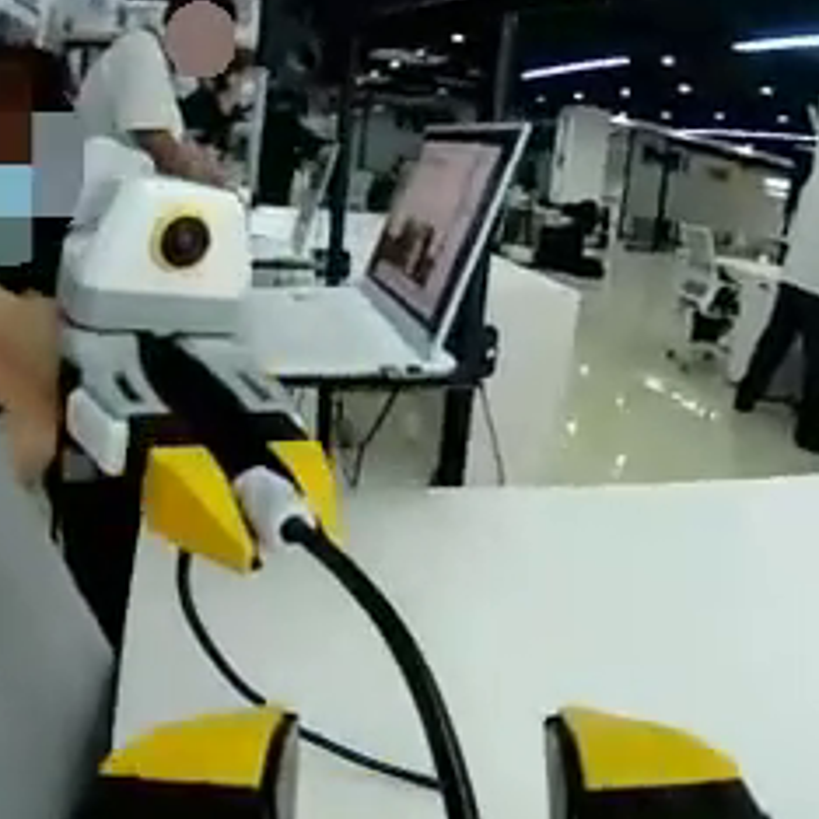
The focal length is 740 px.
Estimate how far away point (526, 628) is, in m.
0.559
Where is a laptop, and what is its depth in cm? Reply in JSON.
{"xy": [376, 330], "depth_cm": 81.0}
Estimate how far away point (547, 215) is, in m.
5.479
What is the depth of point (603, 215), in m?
5.365
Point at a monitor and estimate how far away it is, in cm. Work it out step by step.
Position in the image: (428, 253)
Edges: (406, 314), (477, 128)
Size in the image = sqrt((477 - 406)^2 + (314 - 128)^2) = 199 px
Real size: about 22.0 cm
Distance from the camera = focal length * real size / size in the image = 740 * 22.0 / 199 = 81.8 cm
